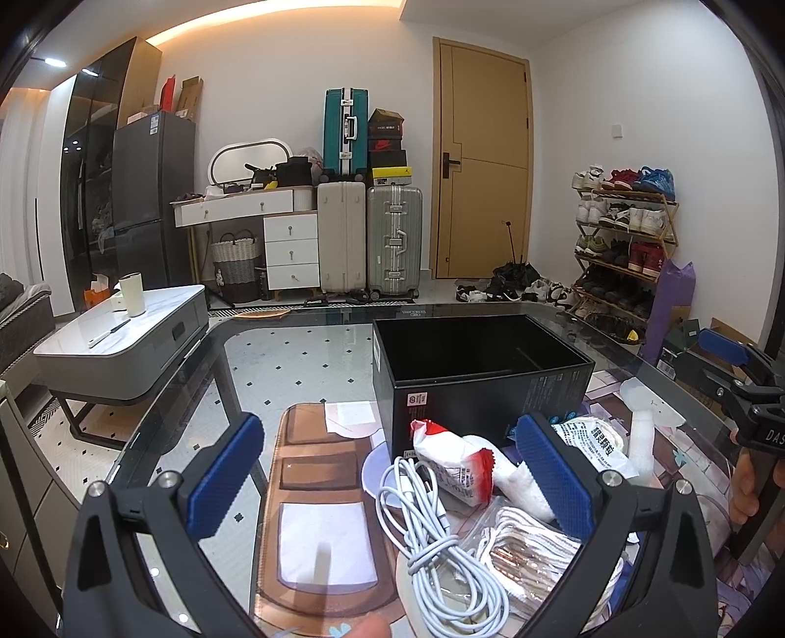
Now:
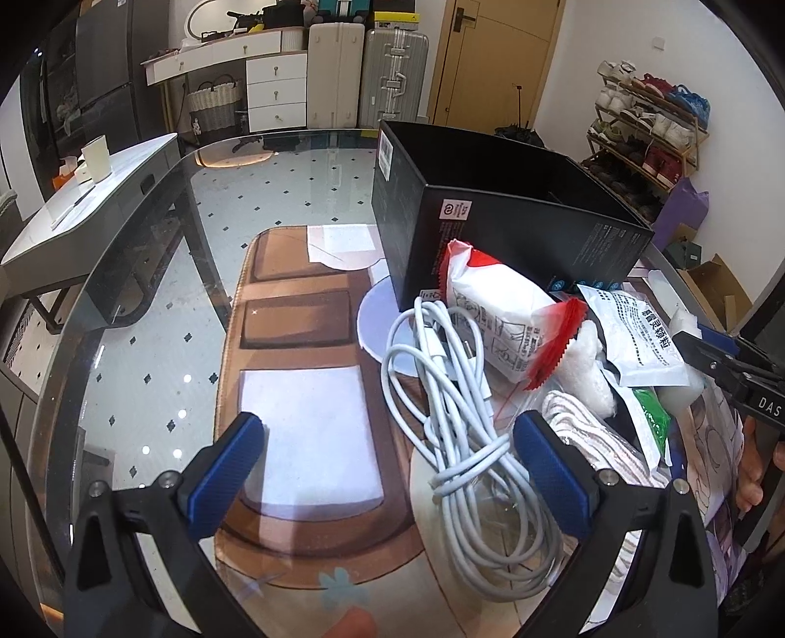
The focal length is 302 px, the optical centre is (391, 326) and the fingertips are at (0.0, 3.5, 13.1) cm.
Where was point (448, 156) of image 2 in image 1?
[421, 347]
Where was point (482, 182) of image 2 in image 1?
[450, 362]
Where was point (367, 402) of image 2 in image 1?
[368, 524]
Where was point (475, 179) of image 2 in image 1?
[444, 360]
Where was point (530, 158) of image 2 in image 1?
[493, 328]
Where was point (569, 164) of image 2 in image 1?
[528, 321]
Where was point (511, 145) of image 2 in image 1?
[475, 321]
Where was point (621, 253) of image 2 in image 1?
[566, 391]
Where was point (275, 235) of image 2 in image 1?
[301, 410]
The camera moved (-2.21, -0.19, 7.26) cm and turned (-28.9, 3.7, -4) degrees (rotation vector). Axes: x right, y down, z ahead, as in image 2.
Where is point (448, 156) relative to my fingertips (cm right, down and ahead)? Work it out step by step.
Same point in image 1: (421, 347)
Lens distortion: too large to triangulate
Depth ≈ 20.3 cm
Right of the camera ≈ 4.4 cm
Down from the camera ≈ -13.0 cm
From the fingertips = (right, down, depth) - fingertips = (4.4, -13.0, 20.3) - (0.0, 3.5, 13.1) = (4.4, -16.5, 7.2) cm
Between the fingers? no
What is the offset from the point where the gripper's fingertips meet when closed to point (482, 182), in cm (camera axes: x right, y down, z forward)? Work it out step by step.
Same point in image 1: (450, 362)
Lens distortion: too large to triangulate
Depth ≈ 22.4 cm
Right of the camera ≈ 7.6 cm
Down from the camera ≈ -12.0 cm
From the fingertips = (right, down, depth) - fingertips = (7.6, -12.0, 22.4) - (0.0, 3.5, 13.1) = (7.6, -15.5, 9.3) cm
Between the fingers? no
